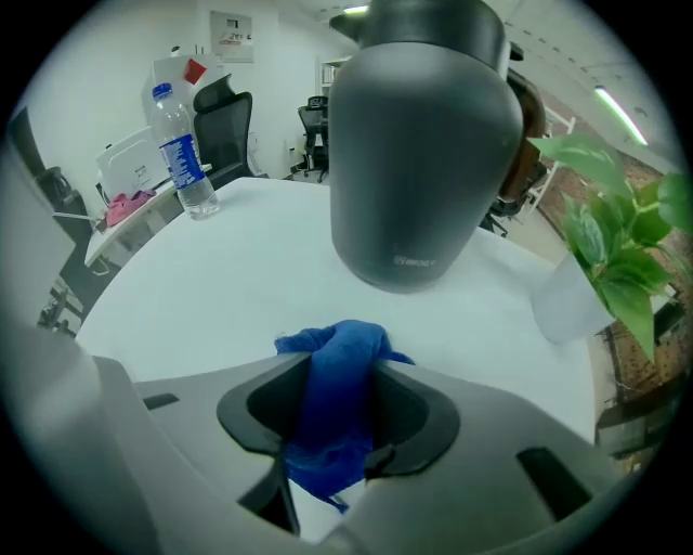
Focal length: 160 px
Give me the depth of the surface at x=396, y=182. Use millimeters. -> 80
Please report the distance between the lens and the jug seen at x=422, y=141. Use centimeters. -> 6.1
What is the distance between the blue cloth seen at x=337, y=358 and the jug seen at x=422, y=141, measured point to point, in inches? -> 5.1
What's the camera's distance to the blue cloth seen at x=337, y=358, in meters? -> 0.096
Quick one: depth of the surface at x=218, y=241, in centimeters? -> 19.7
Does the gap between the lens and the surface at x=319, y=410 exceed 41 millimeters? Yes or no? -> Yes
